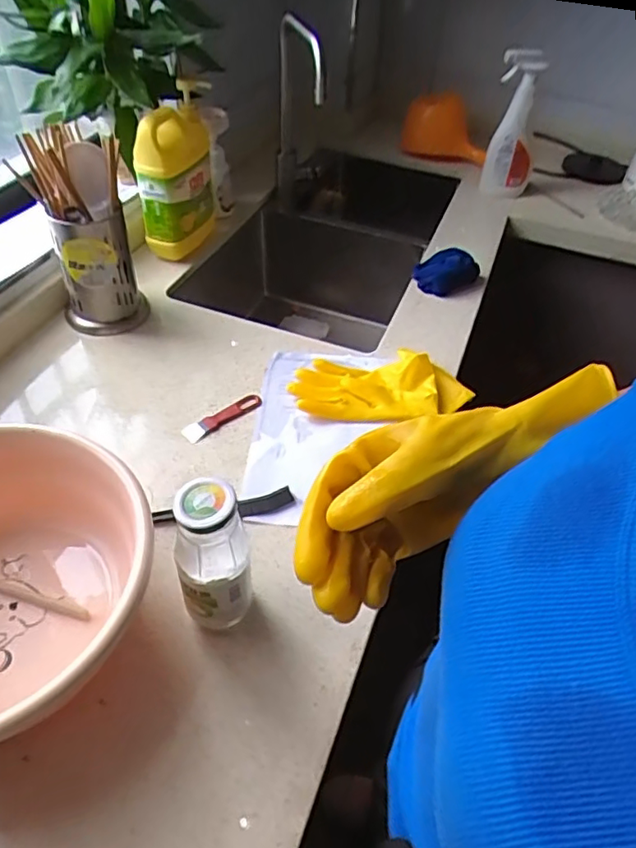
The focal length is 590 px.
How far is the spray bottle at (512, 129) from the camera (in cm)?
117.9
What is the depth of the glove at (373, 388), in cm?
79.9
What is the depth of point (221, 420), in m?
0.746
